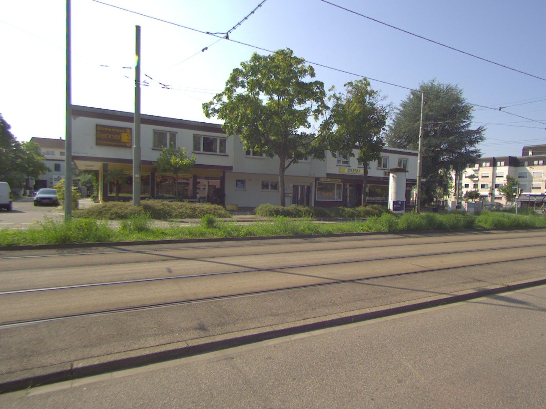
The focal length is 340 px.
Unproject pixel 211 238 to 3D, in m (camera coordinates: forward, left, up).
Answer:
(10.50, 1.93, -1.02)

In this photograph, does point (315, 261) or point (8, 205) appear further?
point (8, 205)

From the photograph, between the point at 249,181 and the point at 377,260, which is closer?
the point at 377,260

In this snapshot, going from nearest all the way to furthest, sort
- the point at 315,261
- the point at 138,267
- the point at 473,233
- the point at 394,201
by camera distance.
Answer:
the point at 138,267 < the point at 315,261 < the point at 473,233 < the point at 394,201

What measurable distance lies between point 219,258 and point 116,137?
20408 mm

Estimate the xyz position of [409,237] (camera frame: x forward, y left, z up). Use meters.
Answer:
(13.30, -5.44, -1.24)

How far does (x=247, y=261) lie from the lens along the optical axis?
7.68 m

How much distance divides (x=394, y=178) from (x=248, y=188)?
1340cm

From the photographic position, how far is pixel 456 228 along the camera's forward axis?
1666 cm

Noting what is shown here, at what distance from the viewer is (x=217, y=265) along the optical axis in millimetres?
7206

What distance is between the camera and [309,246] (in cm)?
1024

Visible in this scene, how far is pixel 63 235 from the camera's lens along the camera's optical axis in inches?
352

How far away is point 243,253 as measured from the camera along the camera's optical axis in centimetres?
899

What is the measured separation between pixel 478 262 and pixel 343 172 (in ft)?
90.2

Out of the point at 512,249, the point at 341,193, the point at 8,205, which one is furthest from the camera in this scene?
the point at 341,193

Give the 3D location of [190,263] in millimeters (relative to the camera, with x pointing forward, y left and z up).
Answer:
(7386, 1817, -1252)

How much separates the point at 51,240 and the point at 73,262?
83.6 inches

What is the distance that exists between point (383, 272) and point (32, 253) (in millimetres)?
8028

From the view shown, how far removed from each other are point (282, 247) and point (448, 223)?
1060 cm

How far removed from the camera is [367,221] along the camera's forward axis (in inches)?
598

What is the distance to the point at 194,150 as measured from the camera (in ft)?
91.5

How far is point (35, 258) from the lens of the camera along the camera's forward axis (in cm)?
759

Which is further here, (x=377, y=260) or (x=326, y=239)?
(x=326, y=239)
